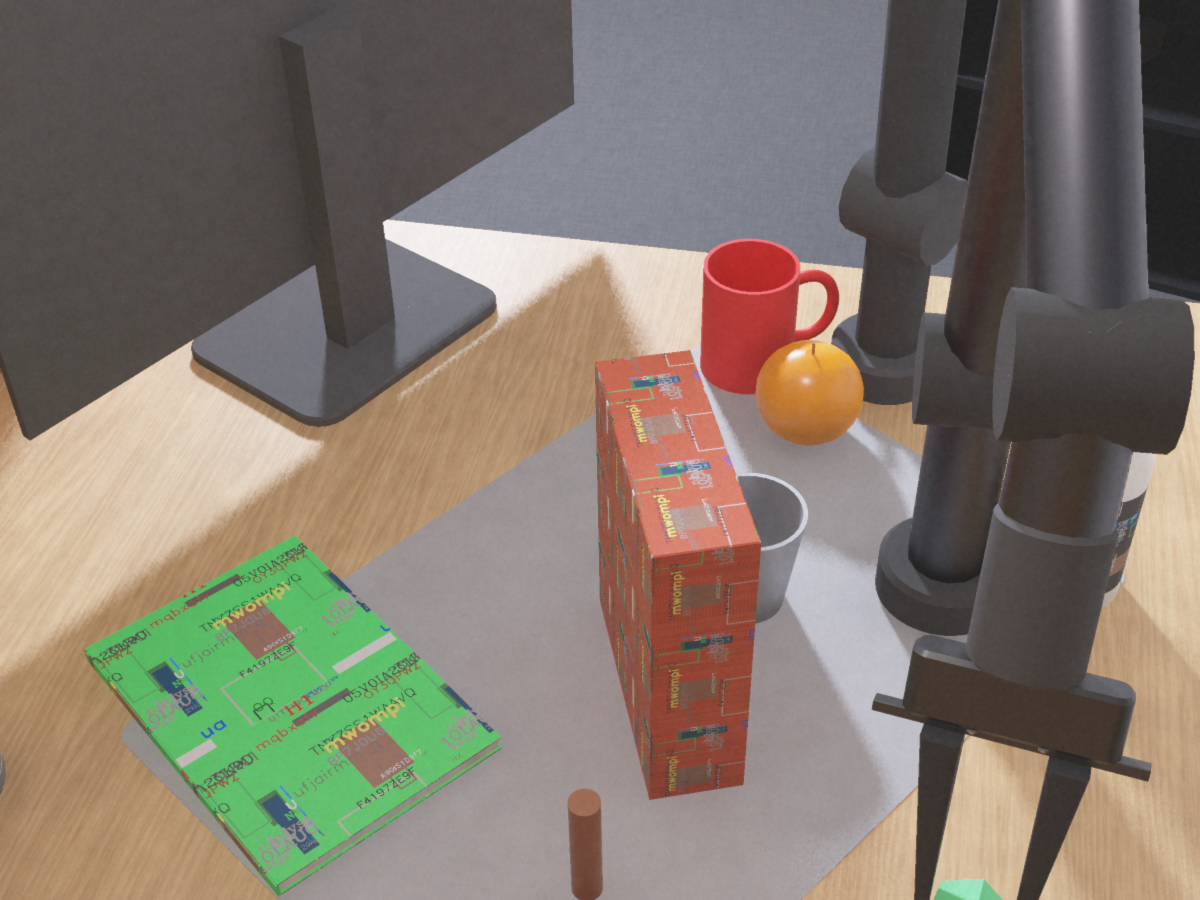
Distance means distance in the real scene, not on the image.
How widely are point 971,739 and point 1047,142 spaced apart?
0.44 m

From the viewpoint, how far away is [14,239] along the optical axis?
3.388ft

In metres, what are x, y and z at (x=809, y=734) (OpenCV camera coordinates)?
(0.133, 0.180, 1.011)

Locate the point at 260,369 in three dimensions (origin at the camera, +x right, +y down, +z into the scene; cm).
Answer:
(-27.4, -6.5, 128.6)

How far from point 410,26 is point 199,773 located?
60.0 centimetres

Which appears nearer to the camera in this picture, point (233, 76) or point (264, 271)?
point (233, 76)

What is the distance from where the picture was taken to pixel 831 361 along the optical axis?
46.45 inches

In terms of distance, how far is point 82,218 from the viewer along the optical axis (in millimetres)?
1069

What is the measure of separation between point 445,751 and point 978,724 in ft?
1.19

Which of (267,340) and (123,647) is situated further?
(267,340)

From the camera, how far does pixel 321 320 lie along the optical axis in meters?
1.33

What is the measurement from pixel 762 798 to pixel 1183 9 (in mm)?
2173

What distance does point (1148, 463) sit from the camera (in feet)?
3.33

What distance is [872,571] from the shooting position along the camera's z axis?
1.12 m

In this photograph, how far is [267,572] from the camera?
1.11m

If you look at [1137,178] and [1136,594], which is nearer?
[1137,178]

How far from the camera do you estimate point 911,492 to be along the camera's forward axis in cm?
117.9
